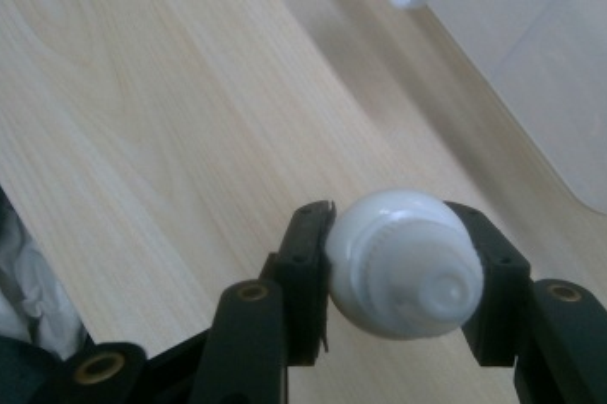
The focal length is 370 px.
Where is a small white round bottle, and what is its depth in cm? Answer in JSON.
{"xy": [402, 261], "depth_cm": 6.7}
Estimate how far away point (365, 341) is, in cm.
16.7
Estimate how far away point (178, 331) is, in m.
0.17
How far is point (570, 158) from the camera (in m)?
0.17
